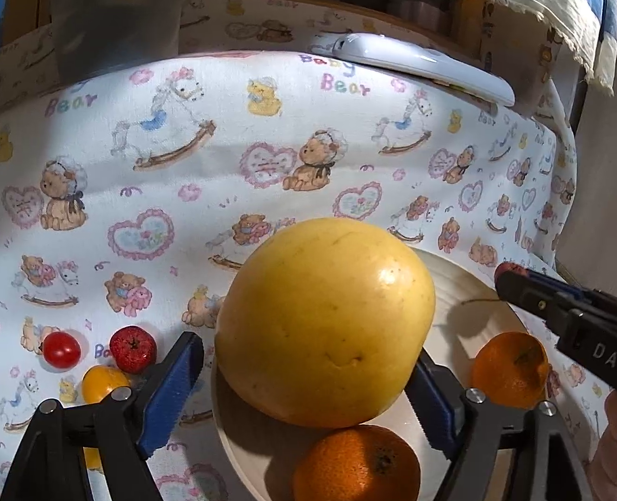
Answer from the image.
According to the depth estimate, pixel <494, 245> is 27 cm from the camera.
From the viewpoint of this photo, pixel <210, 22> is 17 cm away.
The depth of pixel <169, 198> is 12 cm.
